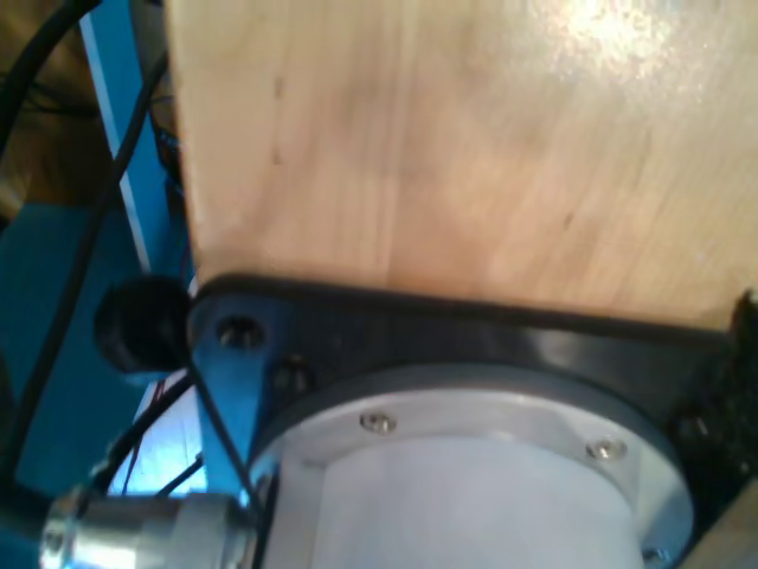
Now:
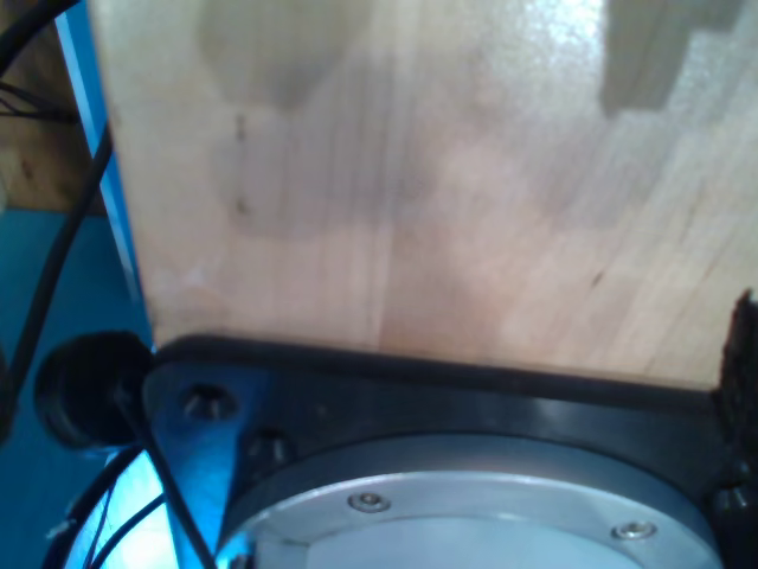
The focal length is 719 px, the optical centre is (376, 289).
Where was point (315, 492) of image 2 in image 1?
[333, 411]
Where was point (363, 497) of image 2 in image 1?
[373, 417]
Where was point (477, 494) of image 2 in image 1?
[470, 412]
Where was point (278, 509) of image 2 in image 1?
[300, 428]
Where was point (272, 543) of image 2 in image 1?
[294, 464]
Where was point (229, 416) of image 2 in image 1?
[258, 347]
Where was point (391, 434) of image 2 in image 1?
[397, 360]
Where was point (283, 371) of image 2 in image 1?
[306, 303]
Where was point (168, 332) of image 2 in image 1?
[209, 270]
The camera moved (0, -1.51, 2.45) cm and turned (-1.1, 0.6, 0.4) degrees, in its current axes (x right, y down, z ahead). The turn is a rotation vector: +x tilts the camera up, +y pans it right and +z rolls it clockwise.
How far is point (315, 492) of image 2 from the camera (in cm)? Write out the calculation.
In image 1: (333, 411)
Lens distortion: small
Without the rotation = (333, 411) rotated by (1.1, -0.6, -0.4) degrees = (326, 397)
Disparity in y = 397 - 492 = -95 px
Pixels from centre = 397 - 289 = 108 px
Depth = (focal length × move down - pixels from centre × move ahead) / disparity = (719 × (-1.51) - 108 × 2.45) / (-95) = (-1085.69 - 264.6) / (-95) = -1350.29 / (-95) = 14.2 cm
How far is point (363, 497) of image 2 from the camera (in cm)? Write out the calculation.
In image 1: (373, 417)
Lens distortion: small
Without the rotation = (373, 417) rotated by (1.1, -0.6, -0.4) degrees = (366, 403)
Disparity in y = 403 - 497 = -94 px
Pixels from centre = 403 - 289 = 114 px
Depth = (focal length × move down - pixels from centre × move ahead) / disparity = (719 × (-1.51) - 114 × 2.45) / (-94) = (-1085.69 - 279.3) / (-94) = -1364.99 / (-94) = 14.5 cm
